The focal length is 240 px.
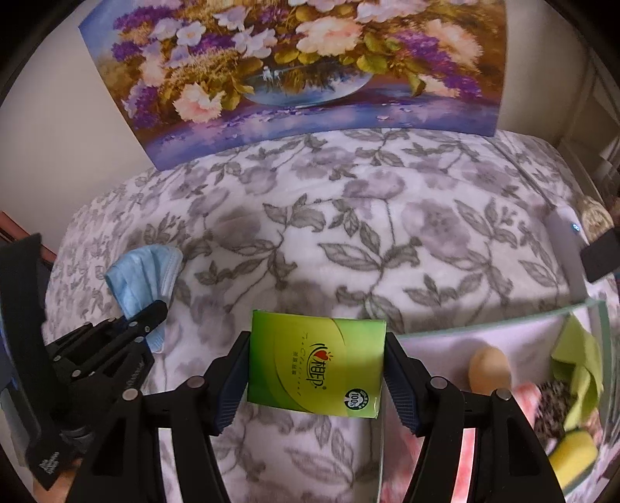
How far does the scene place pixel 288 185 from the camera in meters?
0.266

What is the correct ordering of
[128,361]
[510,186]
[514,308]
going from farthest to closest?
[510,186] → [514,308] → [128,361]

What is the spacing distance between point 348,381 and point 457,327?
0.134 metres

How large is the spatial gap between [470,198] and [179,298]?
345 mm

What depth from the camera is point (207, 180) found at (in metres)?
0.305

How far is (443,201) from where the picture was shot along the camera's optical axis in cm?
21.9

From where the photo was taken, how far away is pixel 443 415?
56 millimetres

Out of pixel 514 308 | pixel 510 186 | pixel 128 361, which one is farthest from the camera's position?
pixel 510 186

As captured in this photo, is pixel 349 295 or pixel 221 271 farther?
pixel 221 271

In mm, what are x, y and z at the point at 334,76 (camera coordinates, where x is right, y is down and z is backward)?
(25, -244, -221)

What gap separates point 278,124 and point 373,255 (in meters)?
0.233

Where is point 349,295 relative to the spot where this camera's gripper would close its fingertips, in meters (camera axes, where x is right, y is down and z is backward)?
(0.030, -0.017, -0.075)

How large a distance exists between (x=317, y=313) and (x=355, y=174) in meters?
0.162

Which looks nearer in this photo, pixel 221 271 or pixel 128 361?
pixel 128 361

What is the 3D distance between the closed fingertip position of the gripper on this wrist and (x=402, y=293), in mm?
102

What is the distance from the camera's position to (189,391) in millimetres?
67

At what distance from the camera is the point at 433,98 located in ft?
0.730

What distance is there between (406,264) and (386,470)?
18.3cm

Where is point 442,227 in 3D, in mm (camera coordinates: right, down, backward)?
(127, -45, -210)

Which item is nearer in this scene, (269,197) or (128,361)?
(128,361)

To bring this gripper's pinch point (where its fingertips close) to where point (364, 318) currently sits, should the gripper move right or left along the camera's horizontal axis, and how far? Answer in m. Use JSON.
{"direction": "right", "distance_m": 0.041}

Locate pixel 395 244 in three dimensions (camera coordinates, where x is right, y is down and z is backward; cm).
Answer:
(7.6, -2.6, -21.3)

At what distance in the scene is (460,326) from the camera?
6.82 inches

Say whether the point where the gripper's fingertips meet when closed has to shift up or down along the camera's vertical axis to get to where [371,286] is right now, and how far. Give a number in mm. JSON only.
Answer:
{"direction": "up", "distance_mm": 24}

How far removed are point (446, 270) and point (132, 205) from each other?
0.498 metres

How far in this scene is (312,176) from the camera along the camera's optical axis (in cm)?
26.4

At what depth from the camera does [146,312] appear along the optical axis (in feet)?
0.487
